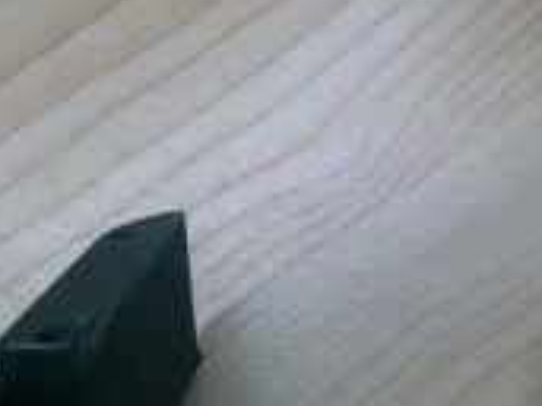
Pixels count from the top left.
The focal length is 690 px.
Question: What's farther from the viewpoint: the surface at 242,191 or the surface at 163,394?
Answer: the surface at 242,191

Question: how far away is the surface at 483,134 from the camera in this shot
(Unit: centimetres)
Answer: 12.1 cm

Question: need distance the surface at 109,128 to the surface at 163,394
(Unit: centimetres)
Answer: 6.1 cm

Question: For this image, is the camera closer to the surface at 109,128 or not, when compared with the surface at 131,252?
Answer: no

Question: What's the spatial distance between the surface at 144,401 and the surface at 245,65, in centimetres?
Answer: 7.5 cm

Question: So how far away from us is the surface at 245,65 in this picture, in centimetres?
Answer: 13.5 cm

